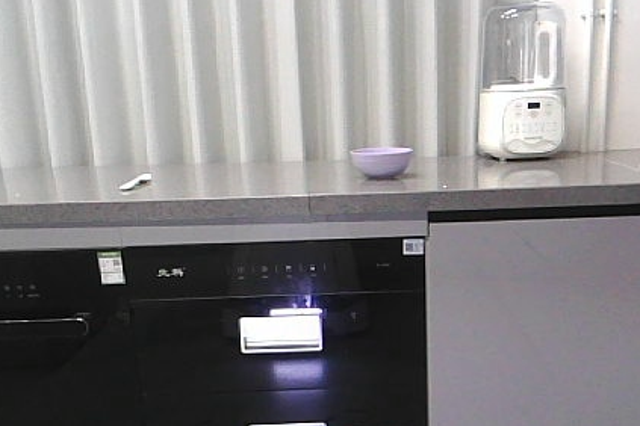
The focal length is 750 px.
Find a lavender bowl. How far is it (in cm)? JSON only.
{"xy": [383, 159], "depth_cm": 155.3}
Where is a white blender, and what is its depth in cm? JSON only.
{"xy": [521, 82], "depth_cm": 185.5}
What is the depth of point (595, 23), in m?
1.918
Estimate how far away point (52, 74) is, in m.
1.979
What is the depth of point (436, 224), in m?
1.447
